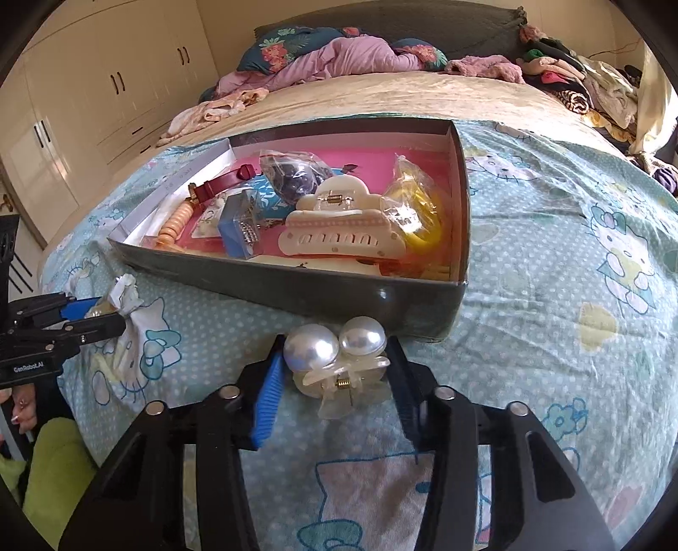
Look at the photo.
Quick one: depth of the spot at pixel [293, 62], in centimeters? 105.4
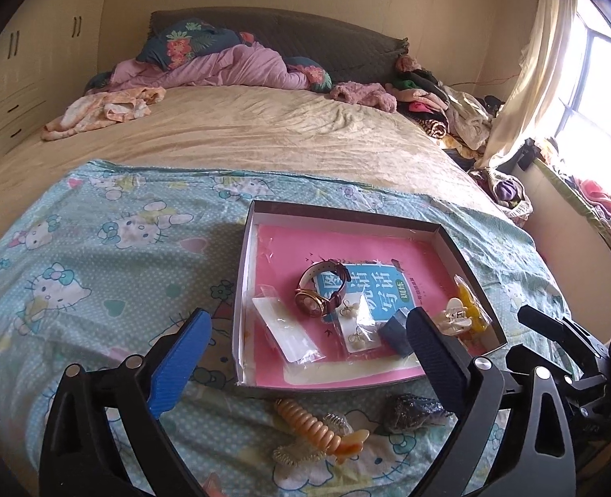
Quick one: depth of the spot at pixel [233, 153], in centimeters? 47.6
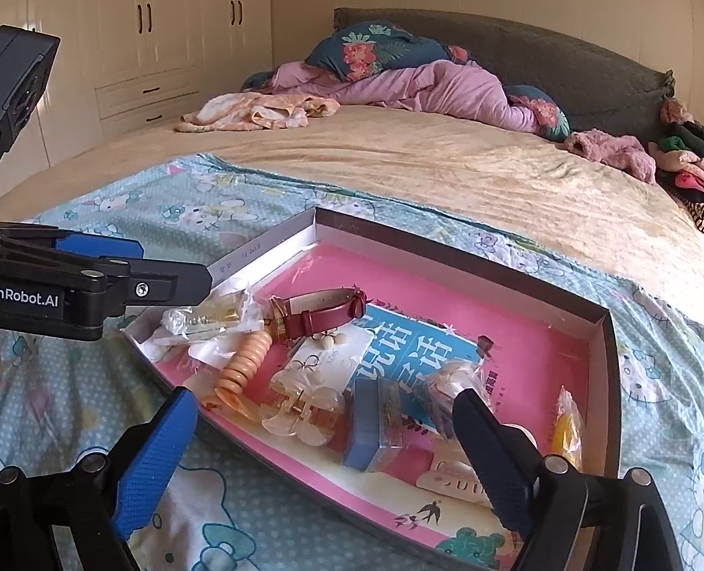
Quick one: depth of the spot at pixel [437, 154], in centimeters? 70.3
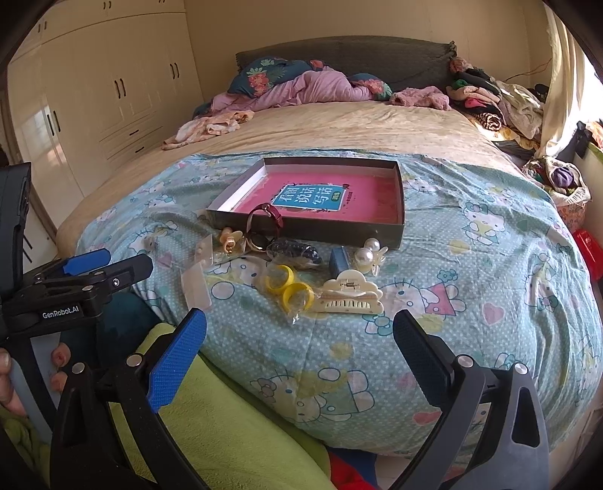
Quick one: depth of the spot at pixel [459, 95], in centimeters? 111.4
